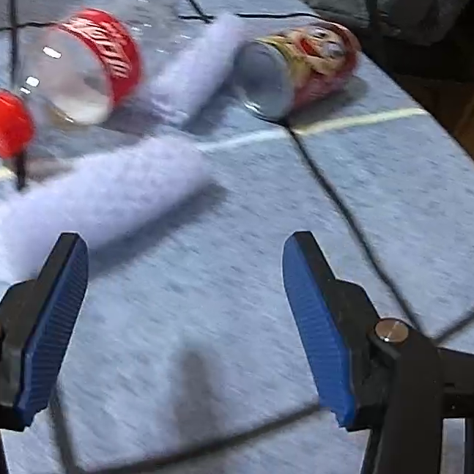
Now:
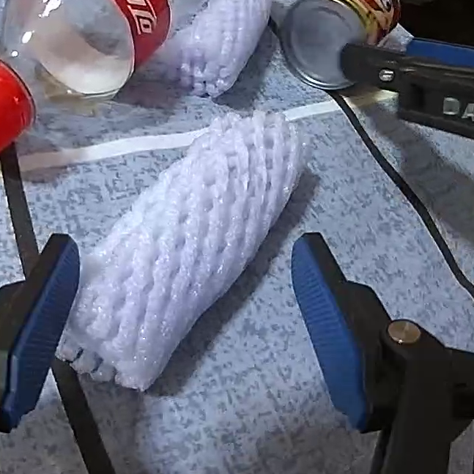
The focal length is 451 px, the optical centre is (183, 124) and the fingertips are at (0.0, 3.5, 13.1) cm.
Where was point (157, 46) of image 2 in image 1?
[133, 87]
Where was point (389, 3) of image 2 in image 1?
[338, 50]
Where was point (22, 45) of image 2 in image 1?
[31, 86]
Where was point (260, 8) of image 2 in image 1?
[222, 55]
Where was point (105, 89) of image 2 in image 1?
[95, 118]
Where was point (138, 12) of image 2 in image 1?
[115, 62]
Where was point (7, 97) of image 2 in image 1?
[18, 119]
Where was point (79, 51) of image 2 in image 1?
[79, 90]
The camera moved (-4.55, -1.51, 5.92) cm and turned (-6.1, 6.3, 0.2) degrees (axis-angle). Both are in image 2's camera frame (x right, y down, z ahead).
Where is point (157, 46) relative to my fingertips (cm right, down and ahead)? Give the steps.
In image 1: (133, 87)
Lens distortion: small
Corrected for the turn = (133, 87) rotated by (6.1, -6.3, -0.2) degrees = (81, 37)
Parallax in x = 81 - 157 = -76 px
Pixels from centre = 81 - 183 = -102 px
Depth = (focal length * move right - pixels from centre * move ahead) / parallax = (451 * (-4.55) - (-102) * 5.92) / (-76) = (-2052.05 - (-603.84)) / (-76) = -1448.21 / (-76) = 19.1 cm
Right of the camera = (x - centre x) * depth / focal length = (157 - 183) * 19.1 / 451 = -1.1 cm
Down from the camera = (y - centre y) * depth / focal length = (46 - 124) * 19.1 / 451 = -3.3 cm
Offset = (right, down, depth) - fingertips = (-1.1, -3.3, 19.1) - (0.0, 3.5, 13.1) = (-1.1, -6.8, 6.0) cm
Is that point where the fingertips would close? no
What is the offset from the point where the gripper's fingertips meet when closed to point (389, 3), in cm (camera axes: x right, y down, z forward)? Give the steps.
In image 1: (338, 50)
Lens distortion: too large to triangulate
Depth by eye ≈ 23.2 cm
Right of the camera ≈ 11.8 cm
Down from the camera ≈ -7.0 cm
Offset = (right, down, depth) - fingertips = (11.8, -7.0, 23.2) - (0.0, 3.5, 13.1) = (11.8, -10.5, 10.1) cm
Is that point where the fingertips would close? no
